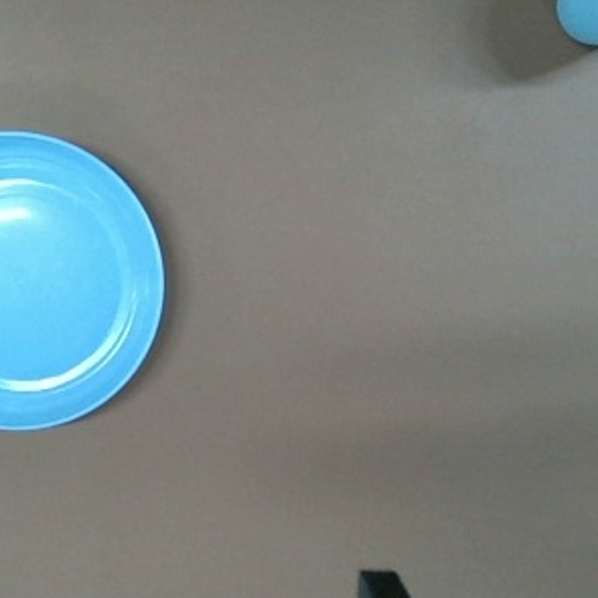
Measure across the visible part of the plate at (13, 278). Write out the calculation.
Real size ≈ 20.0 cm
Opposite edges: (16, 132), (16, 428)
Apparent size = 428 - 132 = 296 px
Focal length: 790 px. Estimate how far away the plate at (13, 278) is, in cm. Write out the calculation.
Depth = focal length × real size / apparent size = 790 × 20.0 / 296 = 53.4 cm
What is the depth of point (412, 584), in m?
0.573
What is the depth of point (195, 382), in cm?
55.5
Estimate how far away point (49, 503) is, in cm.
56.4
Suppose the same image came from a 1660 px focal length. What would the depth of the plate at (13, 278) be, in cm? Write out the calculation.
Depth = focal length × real size / apparent size = 1660 × 20.0 / 296 = 112.2 cm
